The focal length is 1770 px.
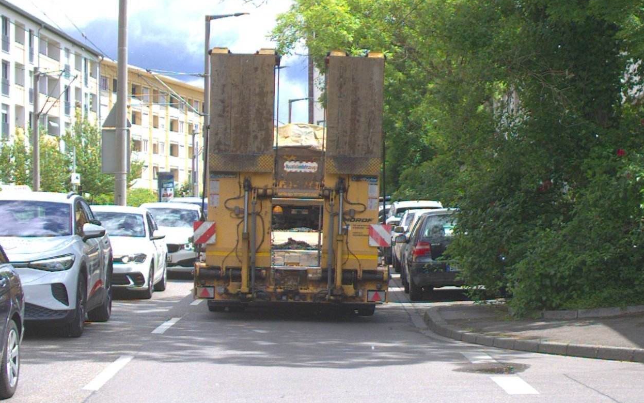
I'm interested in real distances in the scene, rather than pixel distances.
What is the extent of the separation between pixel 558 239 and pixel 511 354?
12.2 feet

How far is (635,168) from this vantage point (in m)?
21.6

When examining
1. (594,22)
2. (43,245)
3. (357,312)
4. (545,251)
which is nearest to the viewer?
(43,245)

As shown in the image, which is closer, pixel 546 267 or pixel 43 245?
pixel 43 245

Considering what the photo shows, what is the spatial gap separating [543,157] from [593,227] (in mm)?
1196

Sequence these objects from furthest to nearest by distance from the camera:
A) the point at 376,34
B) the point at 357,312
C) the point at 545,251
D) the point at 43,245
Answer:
the point at 376,34
the point at 357,312
the point at 545,251
the point at 43,245

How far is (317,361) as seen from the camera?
17.7 metres

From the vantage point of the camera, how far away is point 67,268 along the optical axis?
19.2 meters

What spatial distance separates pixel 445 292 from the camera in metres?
28.9

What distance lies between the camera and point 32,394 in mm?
14026

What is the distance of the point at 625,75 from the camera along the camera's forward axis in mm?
22607

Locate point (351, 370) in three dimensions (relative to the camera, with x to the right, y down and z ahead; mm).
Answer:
(283, 1589, 16751)

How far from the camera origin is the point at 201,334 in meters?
21.2

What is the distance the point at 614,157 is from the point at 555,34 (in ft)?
5.71

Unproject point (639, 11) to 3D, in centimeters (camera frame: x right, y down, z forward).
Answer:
(426, -253, 2372)

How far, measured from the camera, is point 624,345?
59.0 feet

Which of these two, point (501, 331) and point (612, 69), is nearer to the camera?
point (501, 331)

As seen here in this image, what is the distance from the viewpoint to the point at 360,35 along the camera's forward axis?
155ft

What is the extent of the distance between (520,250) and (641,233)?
7.37 feet

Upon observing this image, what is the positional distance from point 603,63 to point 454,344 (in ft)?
14.8

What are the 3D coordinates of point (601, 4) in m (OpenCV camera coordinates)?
(3.56, -2.48, 22.46)

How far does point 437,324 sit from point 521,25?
13.7 feet

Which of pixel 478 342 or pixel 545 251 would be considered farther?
pixel 545 251
